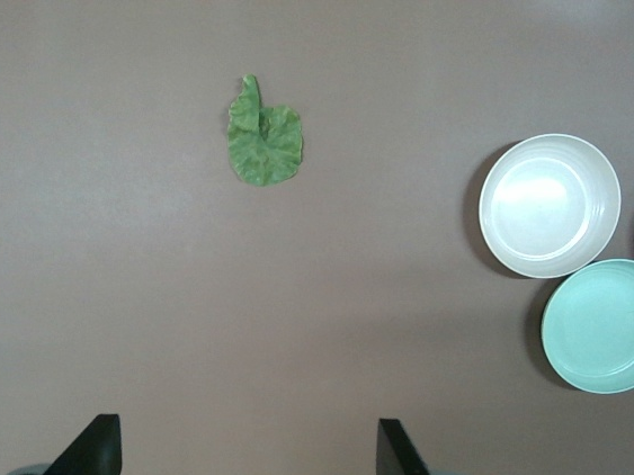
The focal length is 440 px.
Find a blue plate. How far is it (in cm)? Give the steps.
Position in the image: (587, 325)
Edge pixels: (587, 266), (587, 391)
Size in pixels = 391 - 266 = 125 px
Real size ≈ 18.8 cm
Distance = focal length · real size / size in pixels = 440 · 18.8 / 125 = 66.2 cm
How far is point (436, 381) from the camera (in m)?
0.66
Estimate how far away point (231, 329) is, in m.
0.65
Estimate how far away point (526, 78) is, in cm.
60.5
